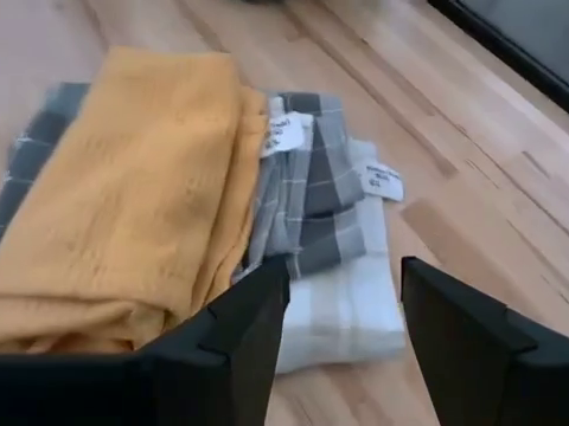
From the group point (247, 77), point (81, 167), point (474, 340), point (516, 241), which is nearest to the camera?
point (474, 340)

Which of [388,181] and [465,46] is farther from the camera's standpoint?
[465,46]

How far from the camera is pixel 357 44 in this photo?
0.47m

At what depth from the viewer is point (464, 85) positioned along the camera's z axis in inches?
17.46

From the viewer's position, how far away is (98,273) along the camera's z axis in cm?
21.6

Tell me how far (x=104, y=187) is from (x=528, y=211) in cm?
36.3

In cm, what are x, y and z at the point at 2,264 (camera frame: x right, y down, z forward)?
(-15.3, 2.8, 22.0)

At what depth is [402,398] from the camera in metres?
0.26

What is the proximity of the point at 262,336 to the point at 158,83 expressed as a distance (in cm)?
27.5

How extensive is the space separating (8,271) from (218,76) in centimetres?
19.3

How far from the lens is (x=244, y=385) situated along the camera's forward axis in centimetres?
6.7

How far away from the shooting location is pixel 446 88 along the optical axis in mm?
438

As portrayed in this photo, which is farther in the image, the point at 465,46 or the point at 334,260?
the point at 465,46

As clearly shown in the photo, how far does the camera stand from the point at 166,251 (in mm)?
231

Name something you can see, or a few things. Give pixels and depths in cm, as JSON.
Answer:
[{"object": "towels", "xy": [122, 188], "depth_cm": 25.0}]

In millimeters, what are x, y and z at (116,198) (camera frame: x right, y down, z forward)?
(-104, -9, 246)

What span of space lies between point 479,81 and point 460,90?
0.116 ft

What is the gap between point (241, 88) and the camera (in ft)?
1.05
